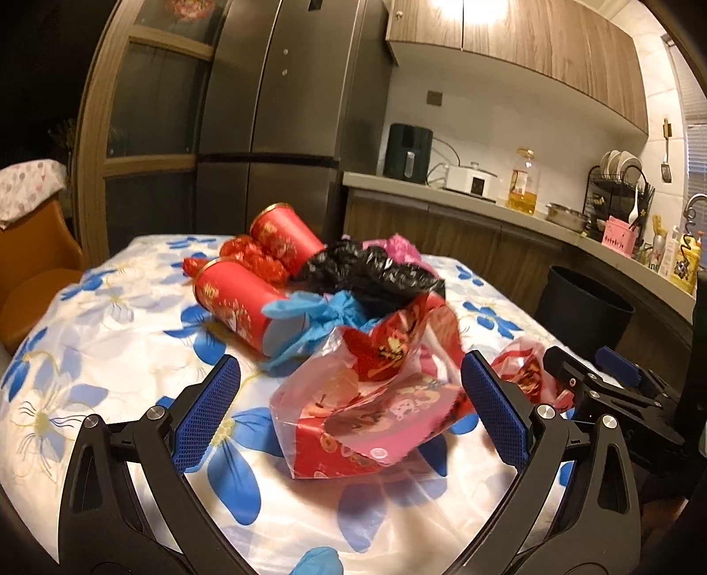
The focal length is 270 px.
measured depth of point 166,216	41.0 in
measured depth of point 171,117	34.3 in
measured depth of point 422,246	39.1 in
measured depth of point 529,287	35.6 in
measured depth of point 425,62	41.6 in
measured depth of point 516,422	2.5 in
